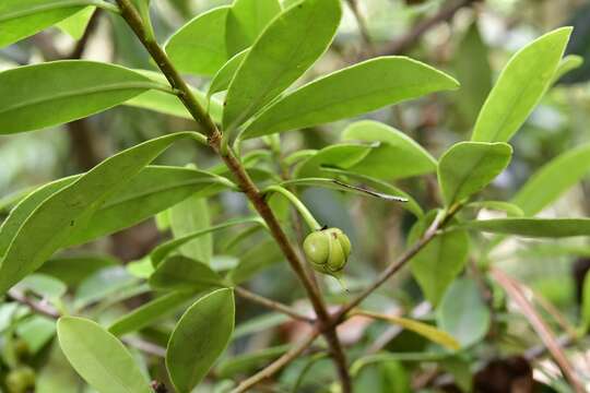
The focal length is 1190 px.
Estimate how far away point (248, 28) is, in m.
0.40
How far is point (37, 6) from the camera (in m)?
0.36
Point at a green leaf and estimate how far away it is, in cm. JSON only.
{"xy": [351, 94], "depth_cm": 38.4}
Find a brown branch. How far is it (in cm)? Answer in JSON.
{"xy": [272, 305], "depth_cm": 47.1}
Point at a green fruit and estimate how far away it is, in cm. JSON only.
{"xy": [328, 250], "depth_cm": 37.0}
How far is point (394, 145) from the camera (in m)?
0.44
